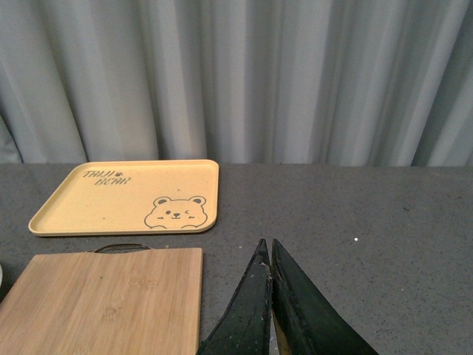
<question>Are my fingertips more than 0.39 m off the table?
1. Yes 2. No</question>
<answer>2</answer>
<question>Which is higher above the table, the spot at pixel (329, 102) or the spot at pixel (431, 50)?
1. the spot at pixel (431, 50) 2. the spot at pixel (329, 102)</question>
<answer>1</answer>
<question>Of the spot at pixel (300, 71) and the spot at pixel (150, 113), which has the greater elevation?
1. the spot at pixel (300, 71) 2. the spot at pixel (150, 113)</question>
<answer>1</answer>
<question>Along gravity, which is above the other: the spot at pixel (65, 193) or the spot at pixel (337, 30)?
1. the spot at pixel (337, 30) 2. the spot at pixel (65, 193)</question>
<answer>1</answer>
